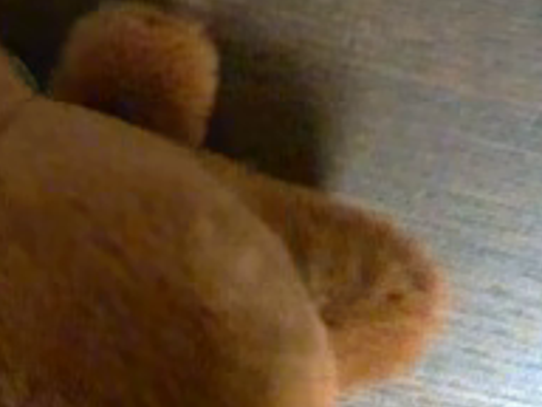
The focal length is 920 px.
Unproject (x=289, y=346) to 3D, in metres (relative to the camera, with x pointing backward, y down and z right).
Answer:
(-0.088, 0.013, 0.001)

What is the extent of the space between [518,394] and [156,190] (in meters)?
0.10

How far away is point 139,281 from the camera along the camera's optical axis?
0.08 m

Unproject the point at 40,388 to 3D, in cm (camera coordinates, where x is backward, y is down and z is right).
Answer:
(-7.6, 1.6, -2.0)

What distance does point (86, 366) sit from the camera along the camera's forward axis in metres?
0.08

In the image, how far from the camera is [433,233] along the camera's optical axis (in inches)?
6.19

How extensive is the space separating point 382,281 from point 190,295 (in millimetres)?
41

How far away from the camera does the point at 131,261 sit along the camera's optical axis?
83 millimetres

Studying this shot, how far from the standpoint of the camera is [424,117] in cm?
15.0

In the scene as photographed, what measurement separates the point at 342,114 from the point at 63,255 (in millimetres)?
75

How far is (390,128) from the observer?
15.0 cm

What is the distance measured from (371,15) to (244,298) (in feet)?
0.23

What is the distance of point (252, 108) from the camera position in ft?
0.49

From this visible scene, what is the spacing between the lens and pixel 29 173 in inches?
3.45

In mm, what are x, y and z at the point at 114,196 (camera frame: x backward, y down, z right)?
(-87, -1, -15)

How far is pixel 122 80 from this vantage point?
0.389 feet
